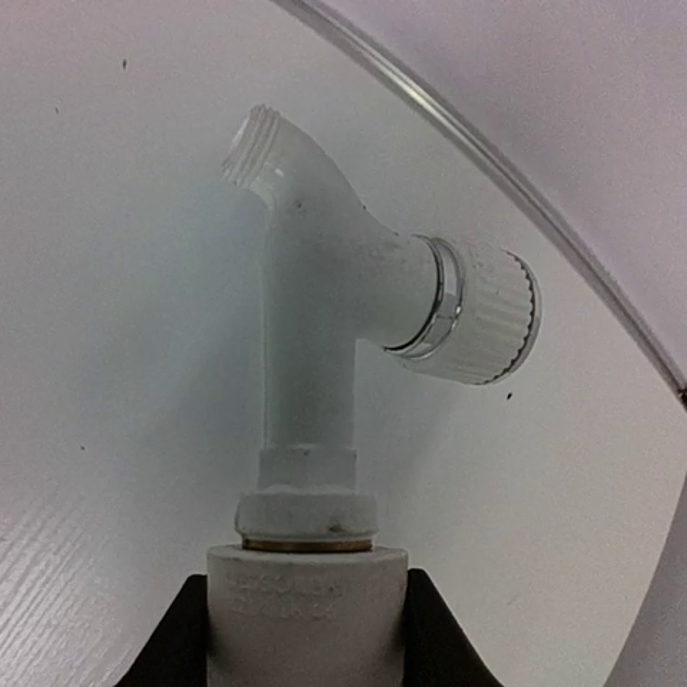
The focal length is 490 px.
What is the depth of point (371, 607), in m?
0.073
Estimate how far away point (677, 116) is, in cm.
20.2
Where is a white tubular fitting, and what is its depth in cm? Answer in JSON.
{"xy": [450, 308], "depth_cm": 11.0}
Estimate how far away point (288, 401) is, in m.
0.090
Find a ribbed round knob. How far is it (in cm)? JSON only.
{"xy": [478, 335], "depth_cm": 11.3}
